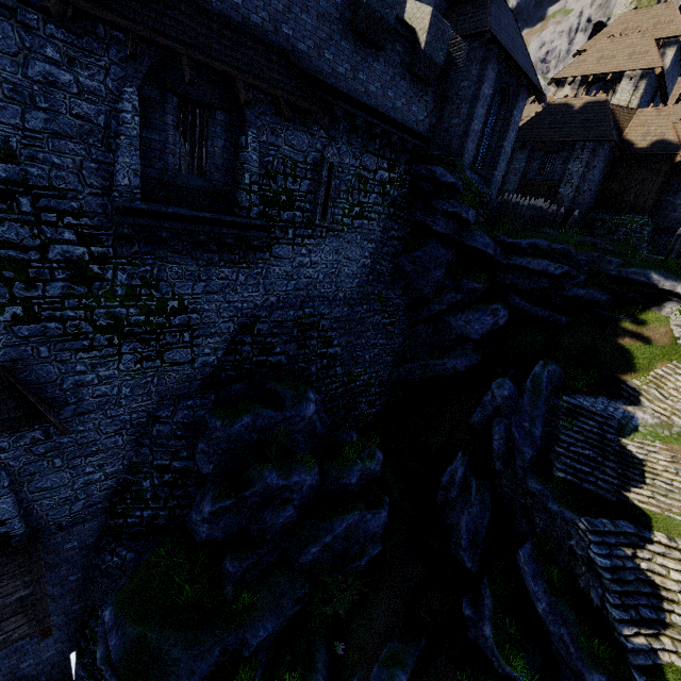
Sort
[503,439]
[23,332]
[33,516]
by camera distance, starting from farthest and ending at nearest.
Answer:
[503,439] > [33,516] > [23,332]

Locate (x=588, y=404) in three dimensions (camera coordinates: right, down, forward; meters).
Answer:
(11.42, 2.96, 15.66)

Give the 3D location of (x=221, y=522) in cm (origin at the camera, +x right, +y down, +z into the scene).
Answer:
(-378, 581, 1084)

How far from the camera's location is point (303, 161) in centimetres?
1147

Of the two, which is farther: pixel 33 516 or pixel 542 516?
pixel 542 516

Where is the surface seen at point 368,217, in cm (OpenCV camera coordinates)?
(120, -522, 1446)

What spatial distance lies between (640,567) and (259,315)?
15.5 meters

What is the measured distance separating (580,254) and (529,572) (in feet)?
51.7

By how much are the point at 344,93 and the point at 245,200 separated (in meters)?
4.84

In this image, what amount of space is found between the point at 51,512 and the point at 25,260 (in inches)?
299

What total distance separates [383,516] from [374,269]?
10548mm

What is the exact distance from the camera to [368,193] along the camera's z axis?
13.9 m

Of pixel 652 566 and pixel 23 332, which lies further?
pixel 652 566

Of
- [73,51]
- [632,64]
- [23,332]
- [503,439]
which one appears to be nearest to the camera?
[73,51]

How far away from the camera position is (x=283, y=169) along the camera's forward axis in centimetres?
1110

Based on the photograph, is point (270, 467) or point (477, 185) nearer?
point (270, 467)

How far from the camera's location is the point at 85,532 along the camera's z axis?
438 inches

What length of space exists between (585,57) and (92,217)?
36774 mm

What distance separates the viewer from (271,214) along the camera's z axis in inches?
449

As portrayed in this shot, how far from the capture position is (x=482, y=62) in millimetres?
15391

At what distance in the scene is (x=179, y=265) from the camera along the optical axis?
10047 millimetres

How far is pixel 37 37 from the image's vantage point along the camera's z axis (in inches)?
263

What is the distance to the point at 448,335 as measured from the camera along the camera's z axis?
60.2ft
